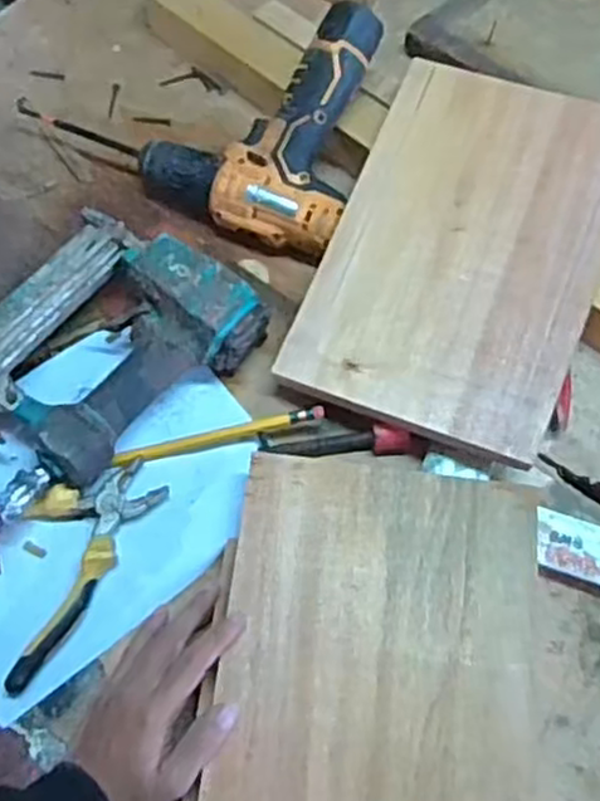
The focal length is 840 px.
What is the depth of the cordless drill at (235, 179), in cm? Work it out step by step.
Edges: (20, 103), (350, 103)
Actual size ≈ 27.7 cm
Apparent size = 350 − 20 = 330 px
Distance from the camera = focal length × actual size ÷ apparent size = 840 × 27.7 ÷ 330 = 70.5 cm
